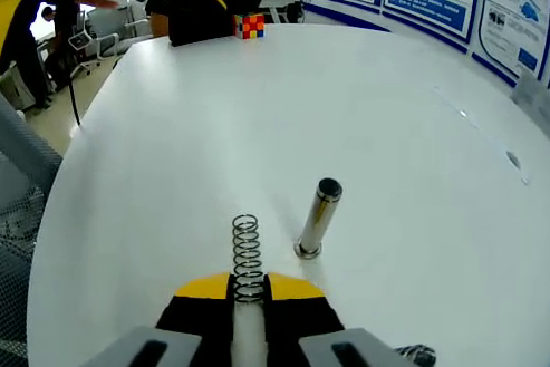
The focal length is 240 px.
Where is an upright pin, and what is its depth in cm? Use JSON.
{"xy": [318, 219], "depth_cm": 10.5}
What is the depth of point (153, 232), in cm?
14.5
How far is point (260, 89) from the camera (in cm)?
28.7
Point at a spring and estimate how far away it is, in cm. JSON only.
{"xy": [247, 251], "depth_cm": 13.6}
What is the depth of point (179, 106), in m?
0.264
